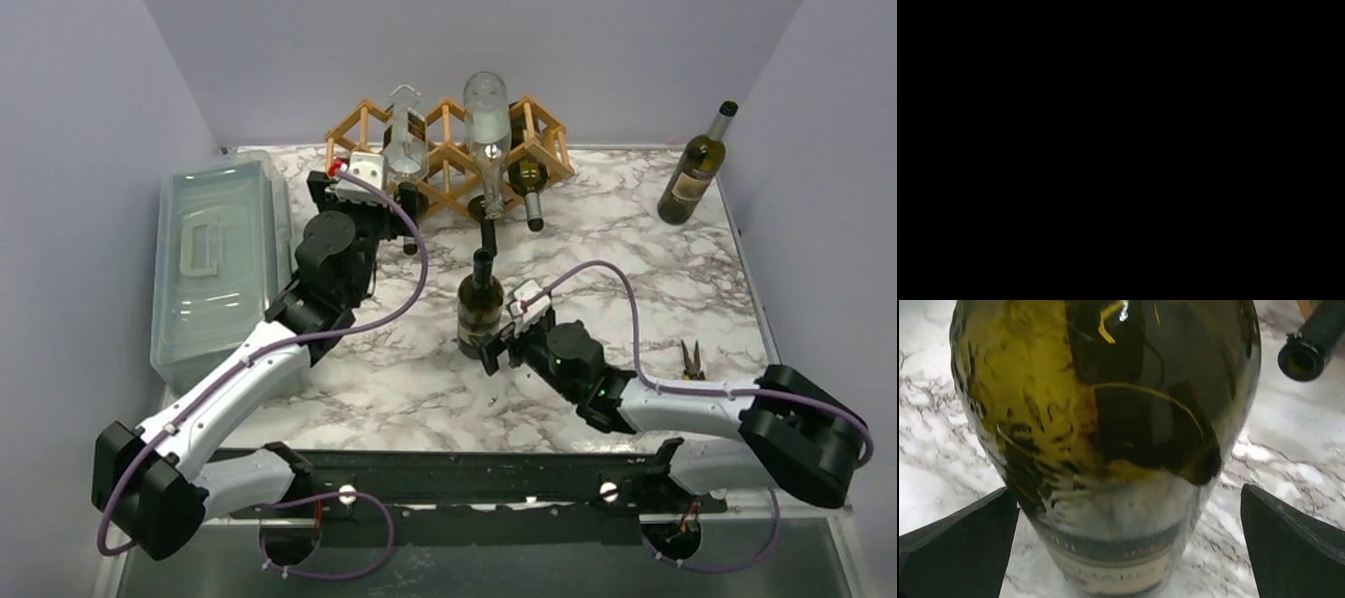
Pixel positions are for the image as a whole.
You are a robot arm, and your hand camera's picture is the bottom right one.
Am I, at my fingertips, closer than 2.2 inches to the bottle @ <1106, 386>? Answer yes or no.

No

